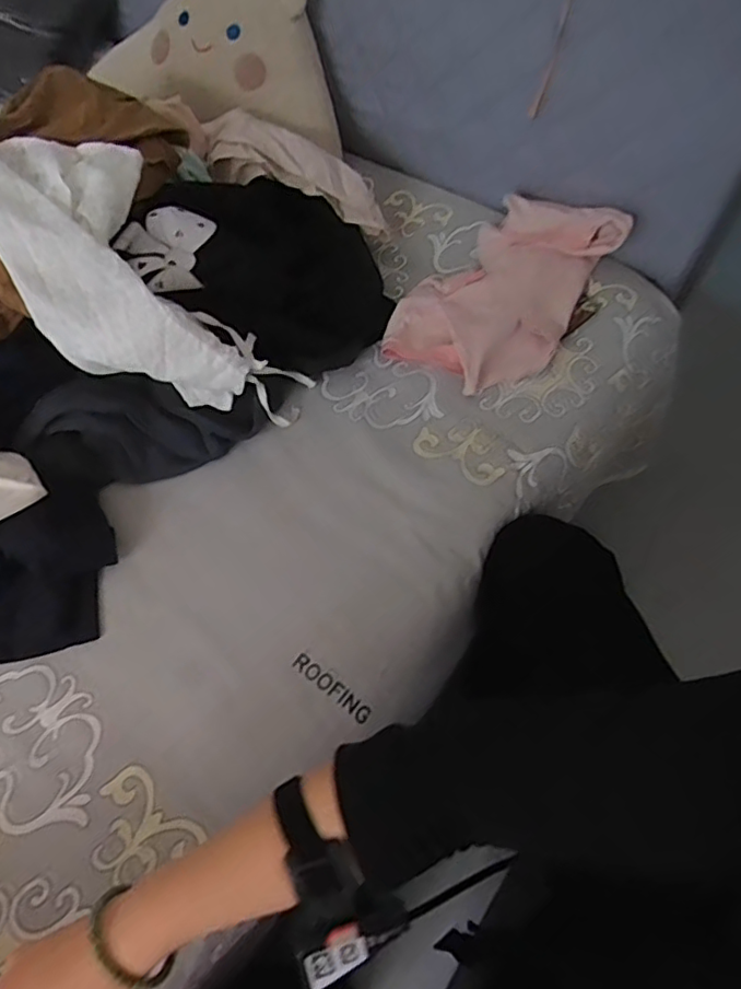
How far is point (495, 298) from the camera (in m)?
0.720
